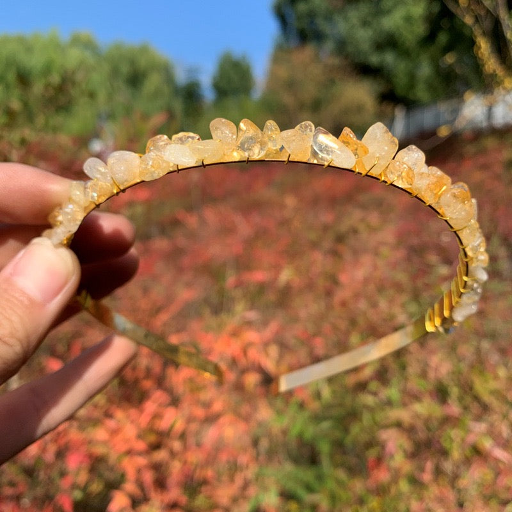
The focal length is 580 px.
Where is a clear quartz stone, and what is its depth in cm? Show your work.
Location: (378, 148)
Endpoints: (375, 175), (381, 123)
Apparent size = sqrt((381 - 375)**2 + (175 - 123)**2) = 52 px
Actual size ~ 1.6 cm
Depth = focal length * actual size / apparent size = 580 * 1.6 / 52 = 17.8 cm
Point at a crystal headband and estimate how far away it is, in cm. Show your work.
Location: (292, 150)
Endpoints: (72, 192), (484, 243)
Apparent size = sqrt((484 - 72)**2 + (243 - 192)**2) = 415 px
Actual size ~ 13.0 cm
Depth = focal length * actual size / apparent size = 580 * 13.0 / 415 = 18.2 cm
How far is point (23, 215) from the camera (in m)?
0.213
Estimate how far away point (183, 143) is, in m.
0.175
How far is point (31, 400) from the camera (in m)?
0.210
